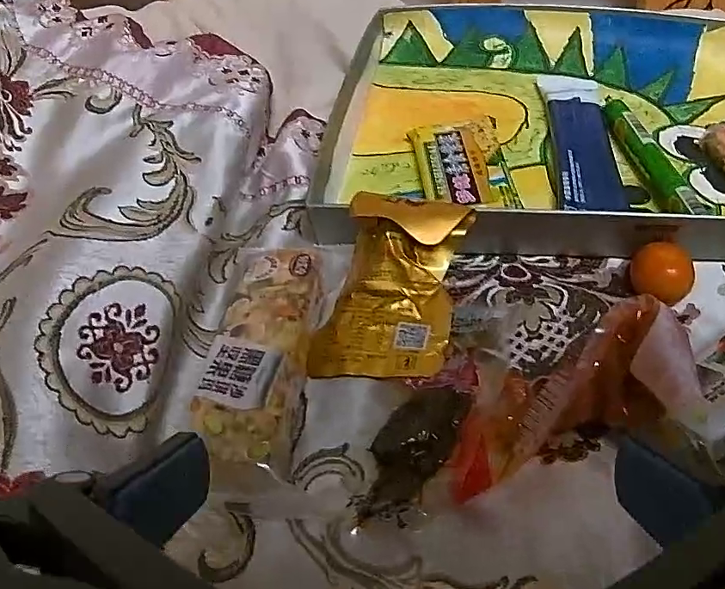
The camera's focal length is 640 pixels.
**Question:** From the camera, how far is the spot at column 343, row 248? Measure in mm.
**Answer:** 345 mm.

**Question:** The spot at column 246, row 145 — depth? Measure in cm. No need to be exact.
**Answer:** 39 cm.

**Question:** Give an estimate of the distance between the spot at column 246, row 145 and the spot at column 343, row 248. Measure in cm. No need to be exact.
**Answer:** 10 cm.

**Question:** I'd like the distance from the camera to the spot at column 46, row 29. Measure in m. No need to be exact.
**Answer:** 0.42 m.

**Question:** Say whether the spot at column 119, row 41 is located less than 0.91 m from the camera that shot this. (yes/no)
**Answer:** Yes.

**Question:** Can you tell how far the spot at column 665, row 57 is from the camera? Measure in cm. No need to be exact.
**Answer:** 45 cm.

